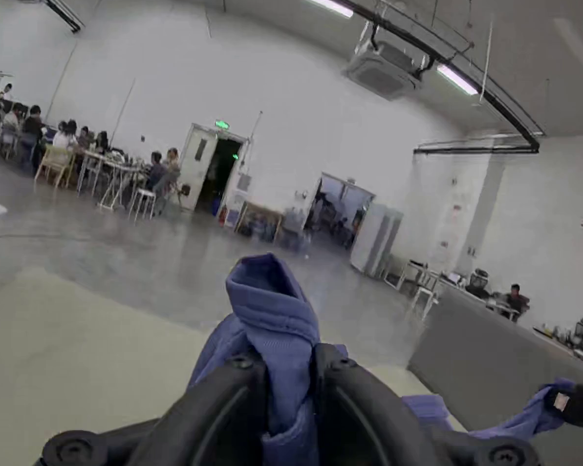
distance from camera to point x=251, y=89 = 646.0 centimetres
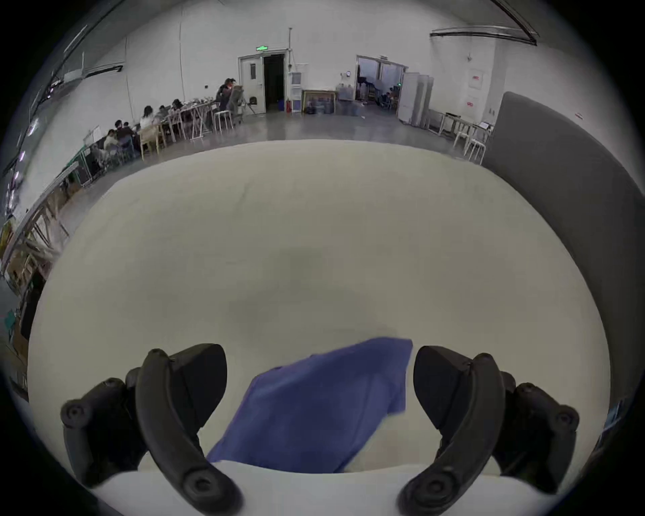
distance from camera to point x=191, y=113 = 273.2 centimetres
